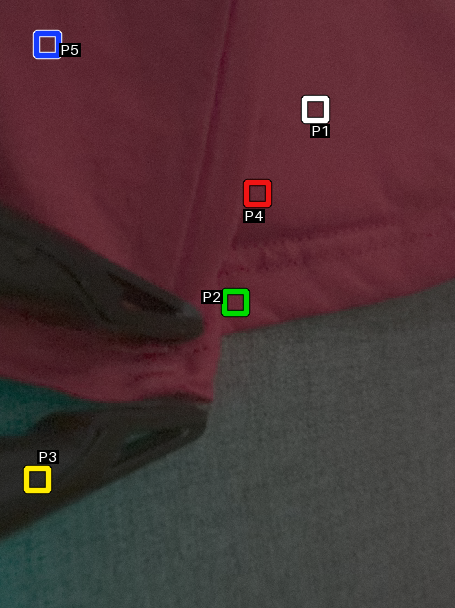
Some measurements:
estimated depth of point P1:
13.4 cm
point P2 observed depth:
11.3 cm
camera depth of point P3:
6.7 cm
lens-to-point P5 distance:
10.6 cm
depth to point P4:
12.0 cm
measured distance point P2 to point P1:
5.4 cm
